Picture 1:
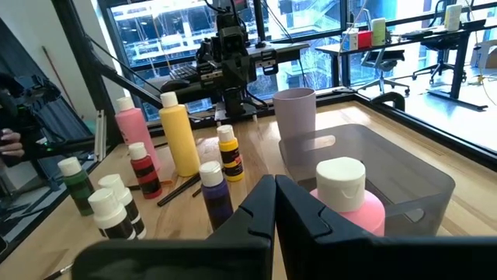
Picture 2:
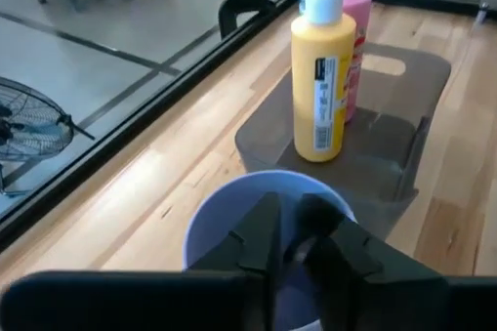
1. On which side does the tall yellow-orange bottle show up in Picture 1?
left
